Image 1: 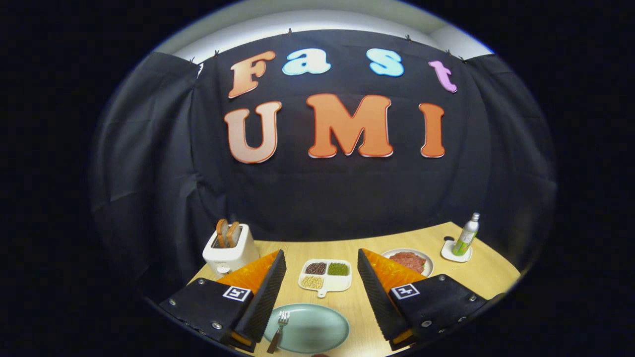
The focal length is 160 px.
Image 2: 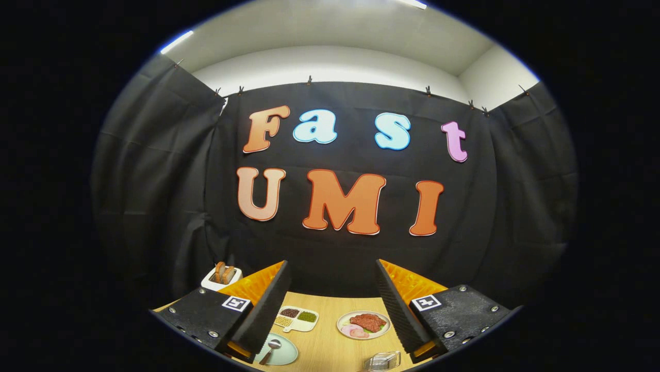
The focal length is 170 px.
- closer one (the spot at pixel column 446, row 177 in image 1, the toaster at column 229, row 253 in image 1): The toaster at column 229, row 253 in image 1.
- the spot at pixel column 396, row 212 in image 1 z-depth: 725 millimetres.
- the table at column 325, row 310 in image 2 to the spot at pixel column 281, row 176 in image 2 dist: 731 millimetres.
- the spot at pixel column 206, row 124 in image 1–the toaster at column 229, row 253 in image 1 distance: 737 millimetres.
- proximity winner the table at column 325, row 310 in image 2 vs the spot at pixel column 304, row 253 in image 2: The table at column 325, row 310 in image 2.
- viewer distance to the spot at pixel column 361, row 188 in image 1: 697 millimetres.
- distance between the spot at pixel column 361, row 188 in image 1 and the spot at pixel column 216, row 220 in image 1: 816 millimetres.
